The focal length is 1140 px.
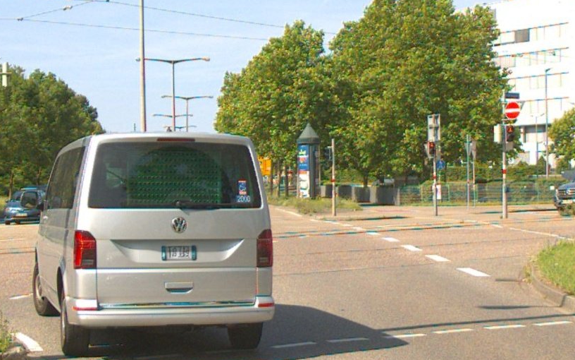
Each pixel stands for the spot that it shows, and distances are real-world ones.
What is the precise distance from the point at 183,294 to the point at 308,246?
1694cm

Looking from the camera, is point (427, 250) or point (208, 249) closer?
point (208, 249)

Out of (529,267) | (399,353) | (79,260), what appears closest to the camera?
(79,260)

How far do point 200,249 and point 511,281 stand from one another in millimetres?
9087

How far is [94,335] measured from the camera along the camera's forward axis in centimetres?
950

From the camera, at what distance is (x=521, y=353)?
10.6 meters

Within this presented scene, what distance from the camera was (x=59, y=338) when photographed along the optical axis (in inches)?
455

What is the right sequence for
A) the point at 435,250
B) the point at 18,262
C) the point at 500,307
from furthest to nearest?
the point at 435,250, the point at 18,262, the point at 500,307

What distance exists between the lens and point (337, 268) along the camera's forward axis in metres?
20.3

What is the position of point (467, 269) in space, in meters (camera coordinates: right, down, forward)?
(3.08, 1.46, 19.67)

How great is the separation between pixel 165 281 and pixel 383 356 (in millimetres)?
2190

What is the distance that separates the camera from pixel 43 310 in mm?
14185

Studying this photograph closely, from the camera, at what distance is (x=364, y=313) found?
1373 centimetres

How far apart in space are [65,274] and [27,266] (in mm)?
11566

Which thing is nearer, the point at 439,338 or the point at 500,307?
the point at 439,338

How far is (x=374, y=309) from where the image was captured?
14119 millimetres

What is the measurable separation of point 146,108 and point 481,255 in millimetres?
24849

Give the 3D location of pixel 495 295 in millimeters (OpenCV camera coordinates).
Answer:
(2838, 1507, 15702)

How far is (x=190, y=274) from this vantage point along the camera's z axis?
9.49 m

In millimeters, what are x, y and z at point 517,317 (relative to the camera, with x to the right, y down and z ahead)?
(2683, 1526, 13428)

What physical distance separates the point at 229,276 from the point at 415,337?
2.73m

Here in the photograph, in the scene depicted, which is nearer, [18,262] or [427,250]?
[18,262]

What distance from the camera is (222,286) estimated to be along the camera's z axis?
378 inches
